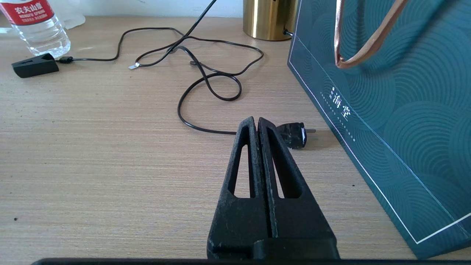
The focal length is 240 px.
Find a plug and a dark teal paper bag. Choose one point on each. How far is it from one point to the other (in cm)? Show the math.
Plug: at (295, 133), depth ≈ 28.2 cm
Dark teal paper bag: at (391, 101), depth ≈ 20.2 cm
Difference across the image ≈ 6.9 cm
Depth difference = 28.2 - 20.2 = 8.0 cm
Straight-line distance = √(difference across the image² + depth difference²) = √(6.9² + 8.0²) = 10.6 cm
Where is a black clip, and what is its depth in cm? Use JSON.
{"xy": [38, 65], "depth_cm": 38.4}
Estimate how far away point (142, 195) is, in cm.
24.8
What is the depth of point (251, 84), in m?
0.38
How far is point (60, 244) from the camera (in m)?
0.22
